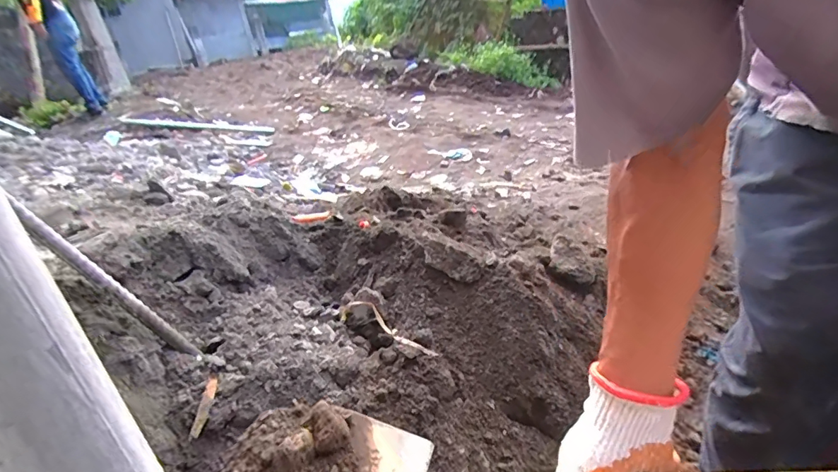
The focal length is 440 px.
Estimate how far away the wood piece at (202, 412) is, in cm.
73.6
